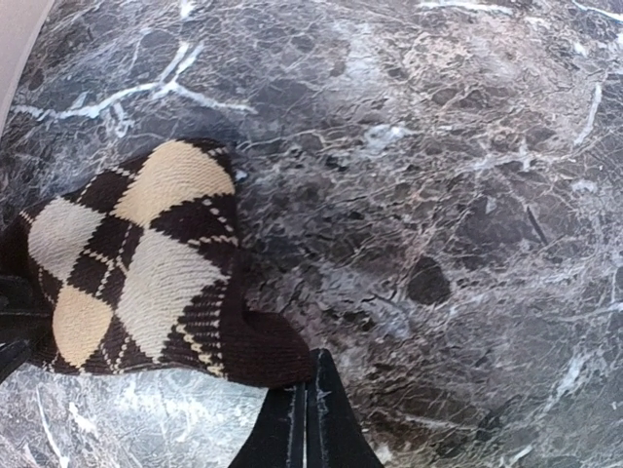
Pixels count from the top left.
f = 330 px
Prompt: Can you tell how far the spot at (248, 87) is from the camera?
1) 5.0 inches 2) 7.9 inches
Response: 1

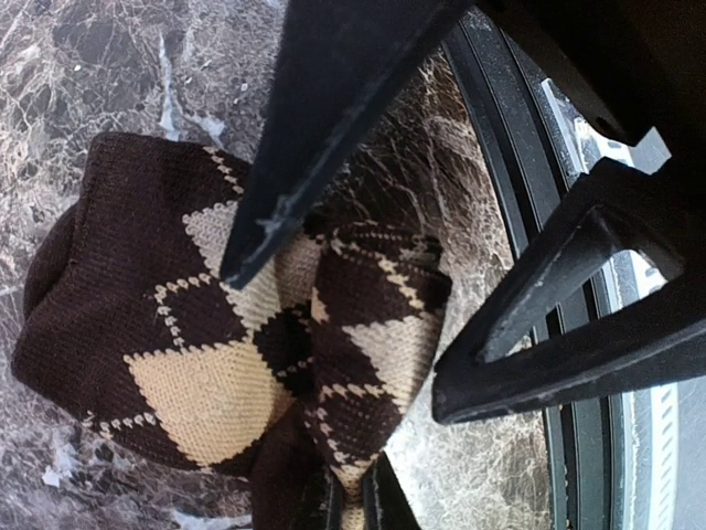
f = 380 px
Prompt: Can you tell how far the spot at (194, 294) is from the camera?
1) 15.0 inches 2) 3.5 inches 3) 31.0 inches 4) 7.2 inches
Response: 2

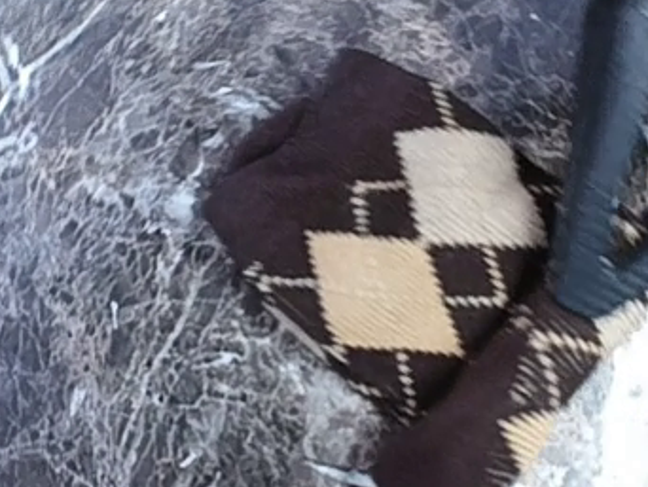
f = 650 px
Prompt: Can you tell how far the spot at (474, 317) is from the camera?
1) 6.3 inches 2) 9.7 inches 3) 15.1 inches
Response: 1

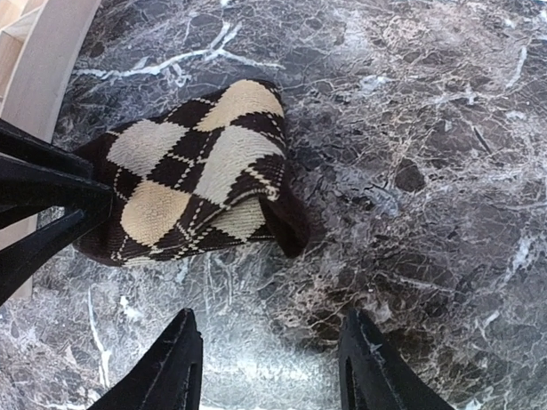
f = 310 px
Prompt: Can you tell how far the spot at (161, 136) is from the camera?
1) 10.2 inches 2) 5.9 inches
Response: 2

